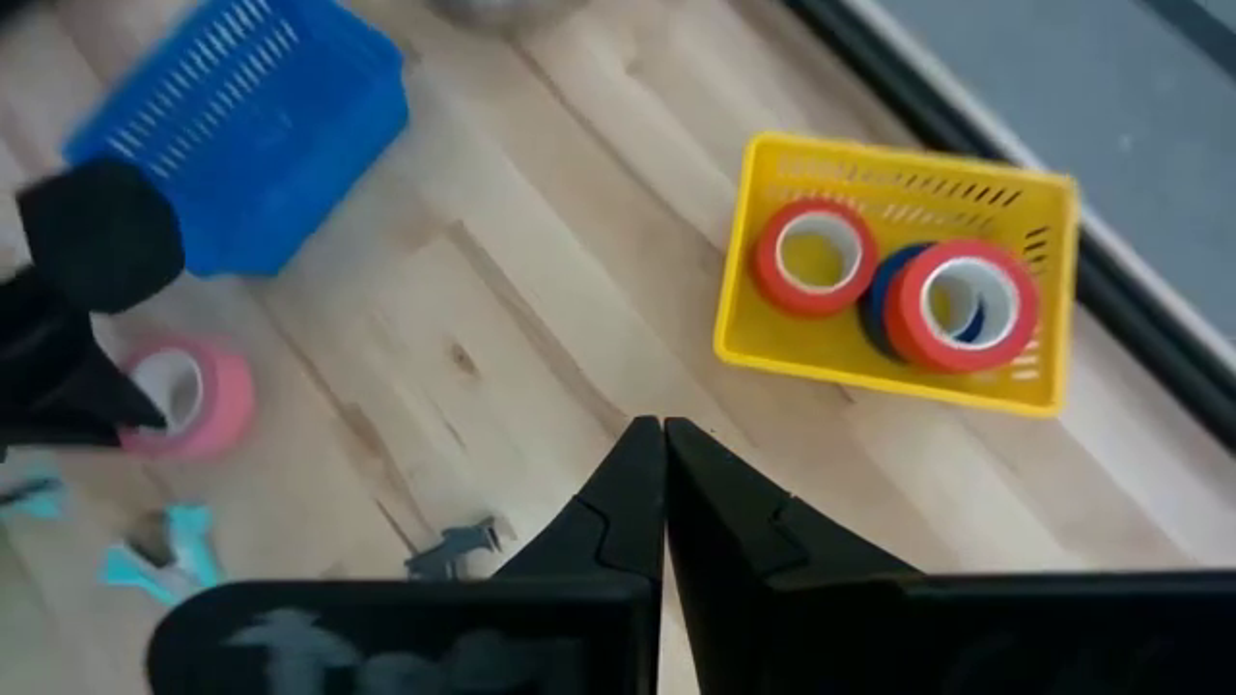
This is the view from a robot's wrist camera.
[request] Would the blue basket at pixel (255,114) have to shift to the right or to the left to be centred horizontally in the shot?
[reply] right
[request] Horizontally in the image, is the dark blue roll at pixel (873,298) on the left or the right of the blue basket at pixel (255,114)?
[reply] right
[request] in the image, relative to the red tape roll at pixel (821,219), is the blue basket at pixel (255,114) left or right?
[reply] left
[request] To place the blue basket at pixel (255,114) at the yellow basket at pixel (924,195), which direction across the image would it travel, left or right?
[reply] right
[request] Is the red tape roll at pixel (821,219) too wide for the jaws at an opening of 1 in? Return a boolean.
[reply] True
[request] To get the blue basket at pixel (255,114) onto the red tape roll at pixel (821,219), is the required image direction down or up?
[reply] down
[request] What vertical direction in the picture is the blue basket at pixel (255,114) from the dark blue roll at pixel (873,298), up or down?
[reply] up
